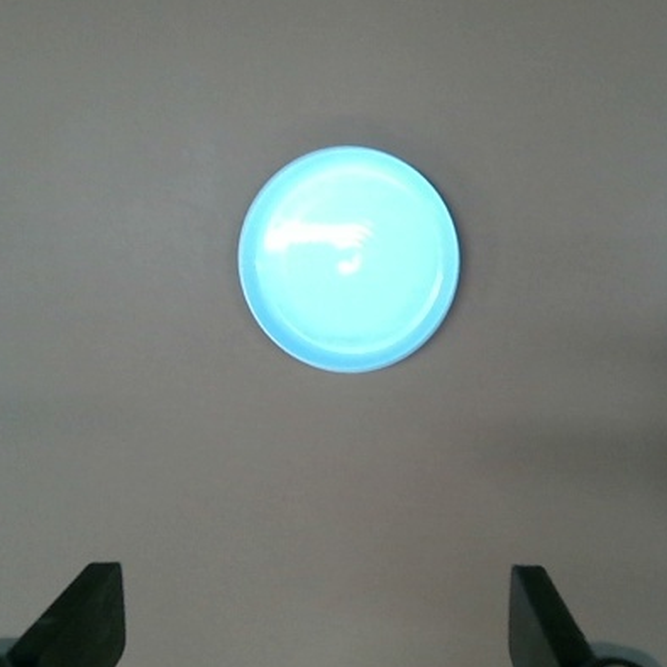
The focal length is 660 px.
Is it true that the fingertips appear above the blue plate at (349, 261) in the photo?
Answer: no
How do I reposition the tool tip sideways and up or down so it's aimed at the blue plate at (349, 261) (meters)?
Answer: 0.003 to the right, then 0.106 up
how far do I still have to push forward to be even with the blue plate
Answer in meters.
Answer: 0.408
